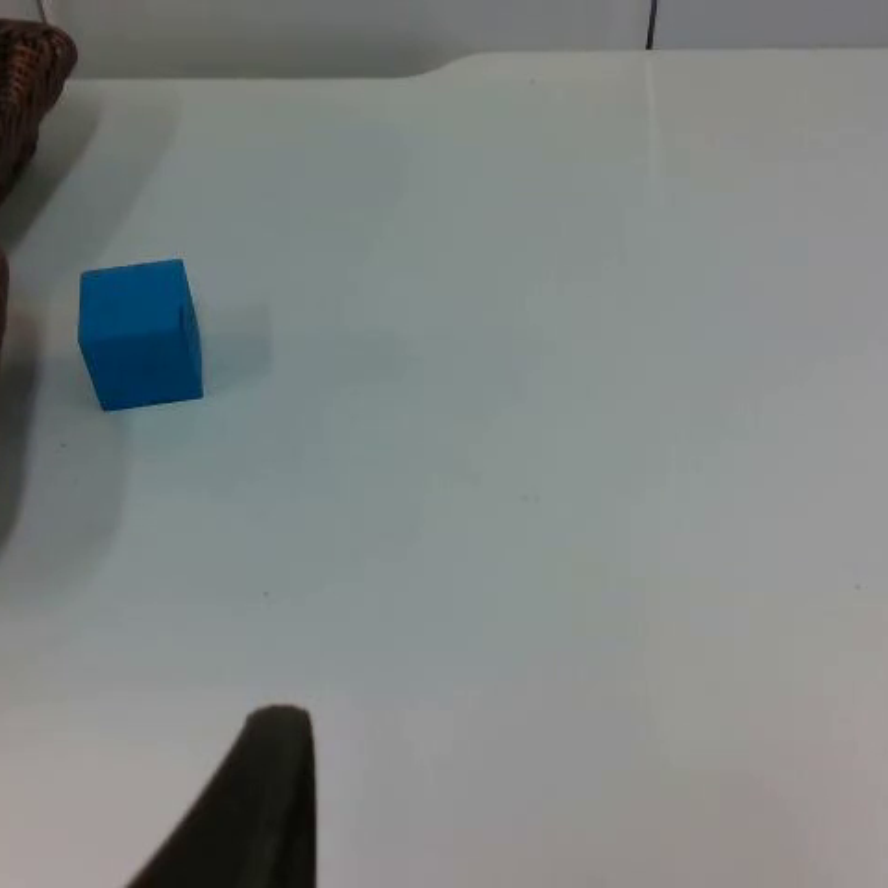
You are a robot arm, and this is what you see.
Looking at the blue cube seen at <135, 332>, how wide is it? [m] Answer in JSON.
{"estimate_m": 0.055}
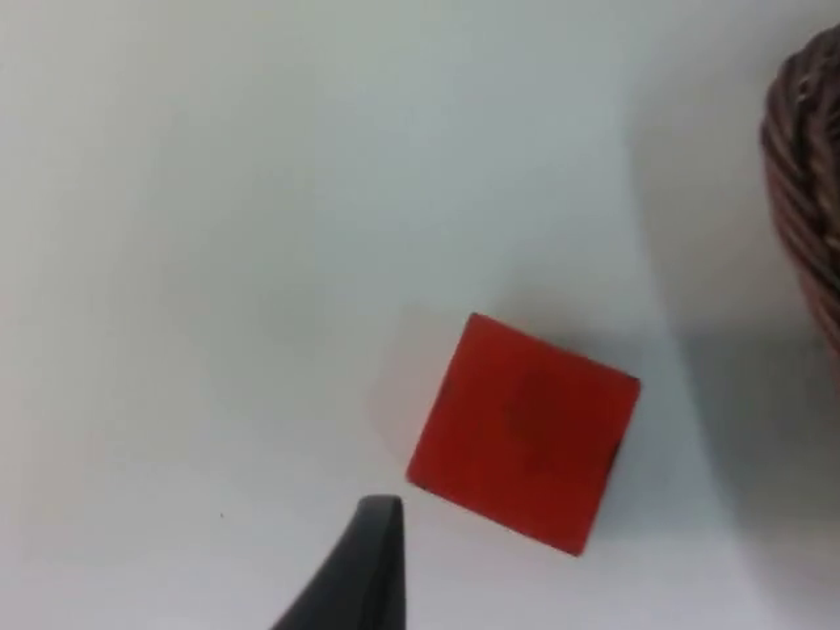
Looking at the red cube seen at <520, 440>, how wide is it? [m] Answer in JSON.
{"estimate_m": 0.048}
